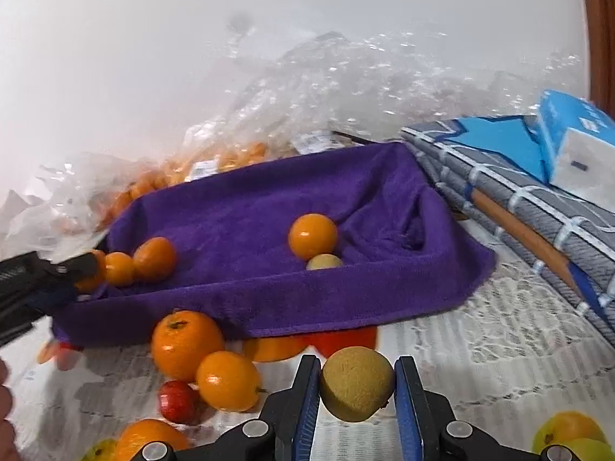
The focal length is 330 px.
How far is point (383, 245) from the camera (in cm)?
23.4
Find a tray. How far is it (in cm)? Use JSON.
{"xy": [264, 232], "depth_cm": 28.1}
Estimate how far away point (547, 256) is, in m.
0.179
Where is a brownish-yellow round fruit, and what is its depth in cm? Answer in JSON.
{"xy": [358, 385], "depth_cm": 10.4}
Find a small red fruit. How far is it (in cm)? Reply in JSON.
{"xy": [179, 400], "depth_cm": 14.6}
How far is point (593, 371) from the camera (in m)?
0.139
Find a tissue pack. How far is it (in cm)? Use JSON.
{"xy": [590, 156], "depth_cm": 20.1}
